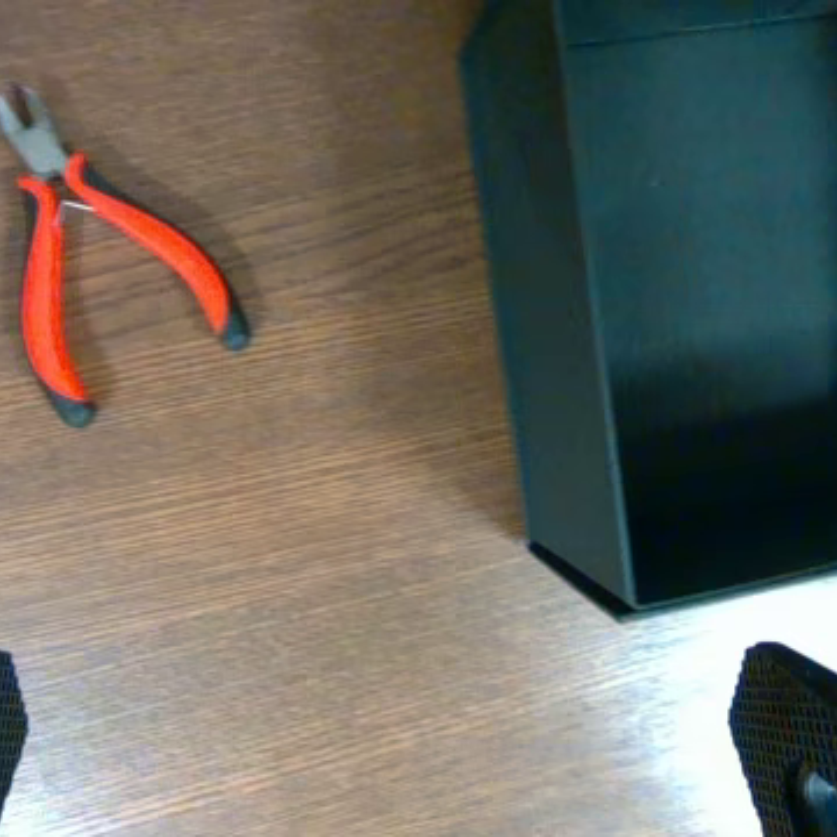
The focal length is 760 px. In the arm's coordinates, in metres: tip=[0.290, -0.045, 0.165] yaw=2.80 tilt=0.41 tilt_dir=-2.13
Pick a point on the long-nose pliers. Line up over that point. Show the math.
Long-nose pliers: pixel (59, 166)
Spot straight below the gripper: (334, 488)
Offset right in the image ≈ -0.090 m
Offset up in the image ≈ 0.107 m
Image right, in the arm's axes = (cos(yaw), sin(yaw)) = (cos(2.80), sin(2.80)) = (-0.942, 0.335)
Image up, in the arm's axes = (-sin(yaw), cos(yaw)) = (-0.335, -0.942)
Move = offset right × image right + offset up × image up = -0.090 × (-0.942, 0.335) + 0.107 × (-0.335, -0.942) = (0.049, -0.131) m
Goal = tip + move = (0.290, -0.045) + (0.049, -0.131) = (0.339, -0.176) m
Length of the move = √(0.049² + (-0.131)²) = 0.140 m
Lined up before the move (within 0.02 m)? 0.140 ≥ 0.02, so no
